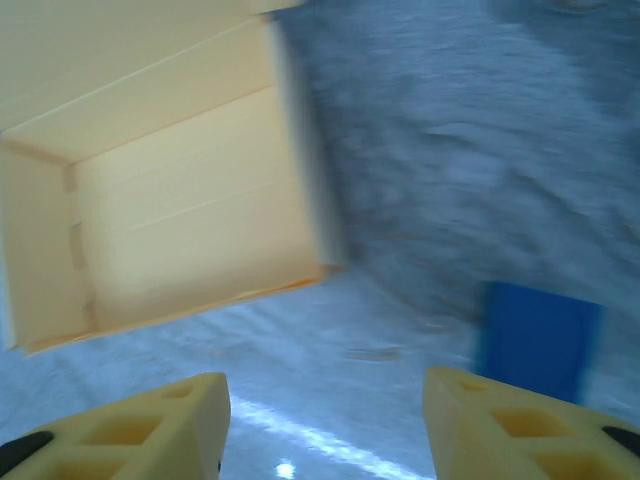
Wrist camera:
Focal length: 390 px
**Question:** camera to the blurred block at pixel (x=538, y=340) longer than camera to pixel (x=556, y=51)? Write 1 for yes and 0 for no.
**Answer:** 0

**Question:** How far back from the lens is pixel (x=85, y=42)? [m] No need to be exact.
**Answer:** Approximately 0.15 m.

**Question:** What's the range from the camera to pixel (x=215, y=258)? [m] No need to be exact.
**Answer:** Estimated at 0.20 m.

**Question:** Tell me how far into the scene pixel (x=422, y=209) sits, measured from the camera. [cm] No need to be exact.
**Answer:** I'd say 17 cm.

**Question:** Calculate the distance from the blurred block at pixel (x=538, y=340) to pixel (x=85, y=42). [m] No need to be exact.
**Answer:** Best guess: 0.20 m.

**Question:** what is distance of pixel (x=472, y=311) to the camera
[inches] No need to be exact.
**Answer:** I'd say 6 in.

